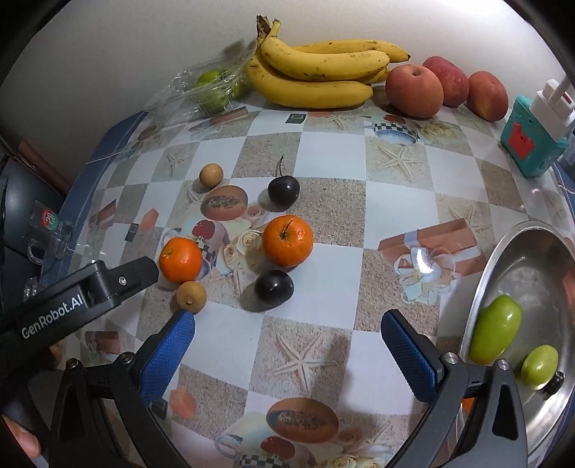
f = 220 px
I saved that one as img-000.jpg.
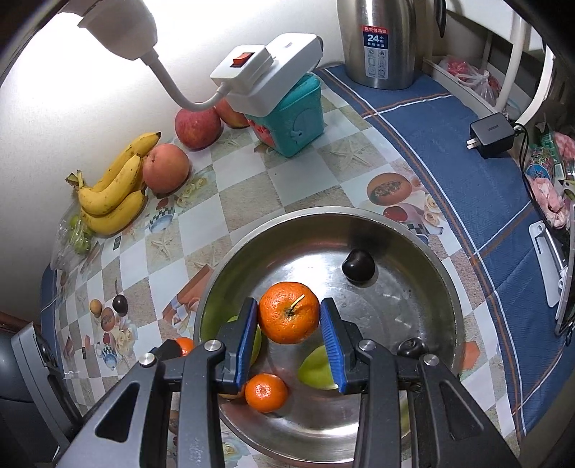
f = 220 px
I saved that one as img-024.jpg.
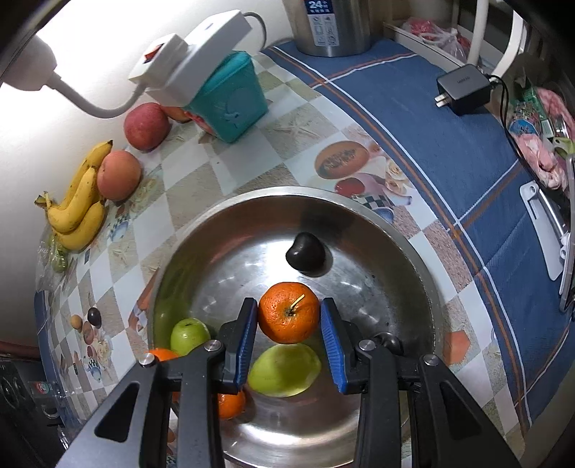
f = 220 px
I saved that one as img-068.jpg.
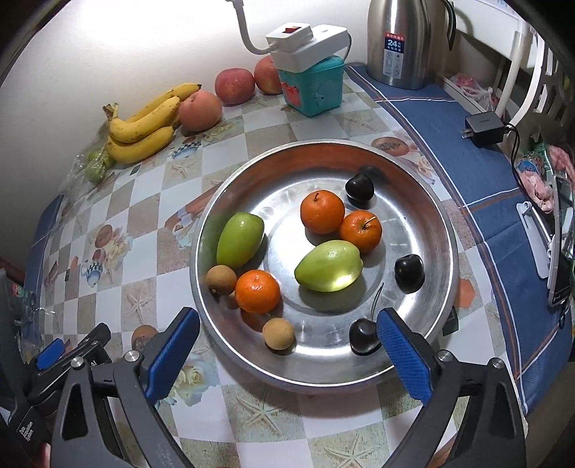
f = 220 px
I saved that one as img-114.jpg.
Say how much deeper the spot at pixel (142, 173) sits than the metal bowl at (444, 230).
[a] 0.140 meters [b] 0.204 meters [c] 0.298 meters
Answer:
[a] 0.140 meters
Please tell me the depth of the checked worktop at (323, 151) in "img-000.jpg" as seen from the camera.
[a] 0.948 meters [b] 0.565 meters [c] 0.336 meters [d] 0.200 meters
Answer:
[d] 0.200 meters
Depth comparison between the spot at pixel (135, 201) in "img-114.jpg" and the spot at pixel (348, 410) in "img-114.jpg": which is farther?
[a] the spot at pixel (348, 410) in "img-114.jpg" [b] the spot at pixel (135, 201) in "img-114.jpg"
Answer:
[b] the spot at pixel (135, 201) in "img-114.jpg"
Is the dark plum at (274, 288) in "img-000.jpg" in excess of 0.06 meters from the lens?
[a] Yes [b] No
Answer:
[a] Yes
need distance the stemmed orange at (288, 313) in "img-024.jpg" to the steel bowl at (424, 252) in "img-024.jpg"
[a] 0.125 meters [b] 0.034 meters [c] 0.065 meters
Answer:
[a] 0.125 meters
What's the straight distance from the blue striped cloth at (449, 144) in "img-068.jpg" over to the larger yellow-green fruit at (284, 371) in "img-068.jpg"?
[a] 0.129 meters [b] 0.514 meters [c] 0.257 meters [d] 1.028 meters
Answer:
[c] 0.257 meters
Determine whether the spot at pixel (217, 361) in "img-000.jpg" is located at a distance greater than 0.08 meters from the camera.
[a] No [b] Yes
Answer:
[b] Yes
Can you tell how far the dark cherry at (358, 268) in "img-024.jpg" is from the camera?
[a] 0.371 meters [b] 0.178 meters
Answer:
[b] 0.178 meters
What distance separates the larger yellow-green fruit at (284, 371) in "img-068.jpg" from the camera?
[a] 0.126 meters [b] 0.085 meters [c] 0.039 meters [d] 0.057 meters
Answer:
[a] 0.126 meters
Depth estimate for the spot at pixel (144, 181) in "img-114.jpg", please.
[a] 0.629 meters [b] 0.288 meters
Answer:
[b] 0.288 meters
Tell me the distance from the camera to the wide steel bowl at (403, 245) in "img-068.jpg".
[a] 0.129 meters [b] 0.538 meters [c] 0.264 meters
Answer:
[a] 0.129 meters
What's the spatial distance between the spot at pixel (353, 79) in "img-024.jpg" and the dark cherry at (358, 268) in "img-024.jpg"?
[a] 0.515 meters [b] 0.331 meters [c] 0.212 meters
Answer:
[b] 0.331 meters
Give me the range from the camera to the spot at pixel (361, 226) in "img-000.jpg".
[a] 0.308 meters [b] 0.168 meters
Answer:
[b] 0.168 meters
